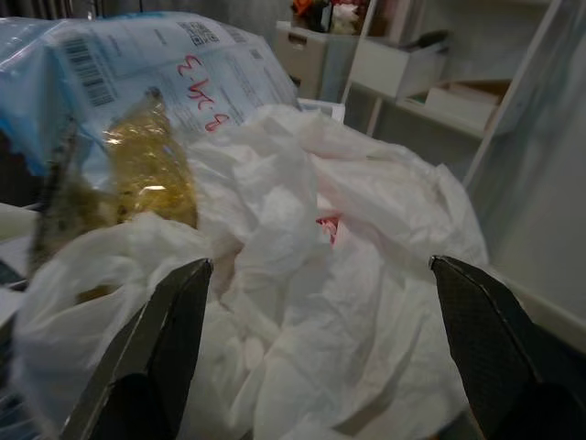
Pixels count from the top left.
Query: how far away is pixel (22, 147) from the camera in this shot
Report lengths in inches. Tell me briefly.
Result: 6.9 inches.
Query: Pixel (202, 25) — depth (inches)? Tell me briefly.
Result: Roughly 9.1 inches.
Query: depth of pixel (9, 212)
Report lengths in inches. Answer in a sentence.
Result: It's roughly 6.7 inches from the lens.
